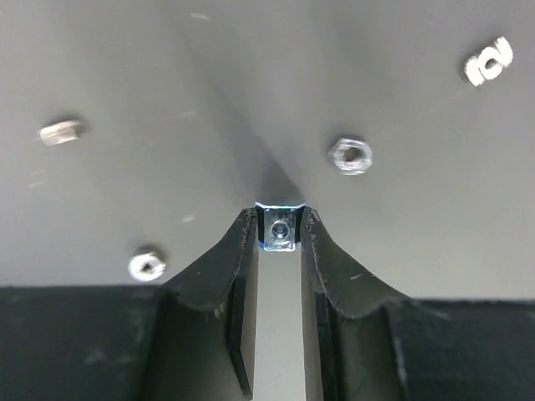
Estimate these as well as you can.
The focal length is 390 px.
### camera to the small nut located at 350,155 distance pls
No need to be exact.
About 15 cm from the camera.

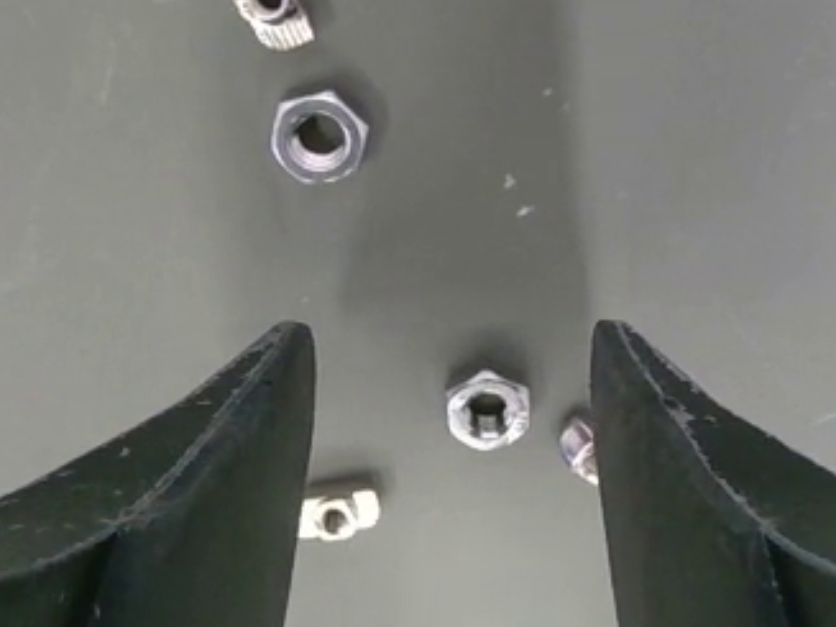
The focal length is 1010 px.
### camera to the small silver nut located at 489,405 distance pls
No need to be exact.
About 17 cm from the camera.

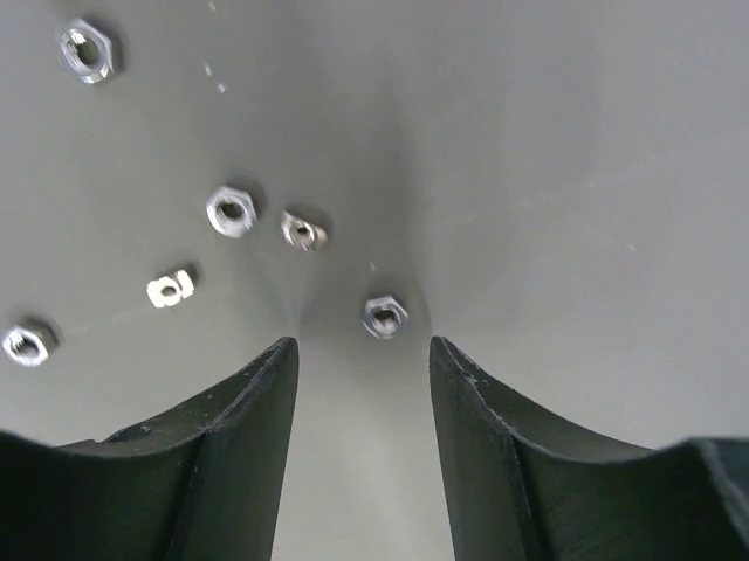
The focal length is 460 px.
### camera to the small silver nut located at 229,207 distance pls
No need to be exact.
About 14 cm from the camera.

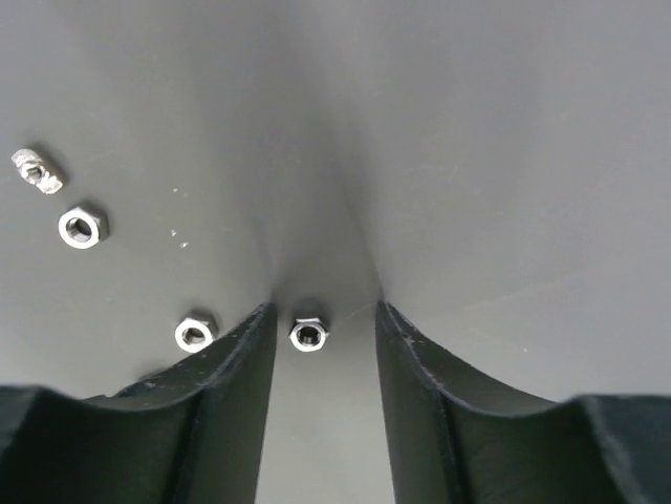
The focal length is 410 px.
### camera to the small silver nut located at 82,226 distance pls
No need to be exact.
About 14 cm from the camera.

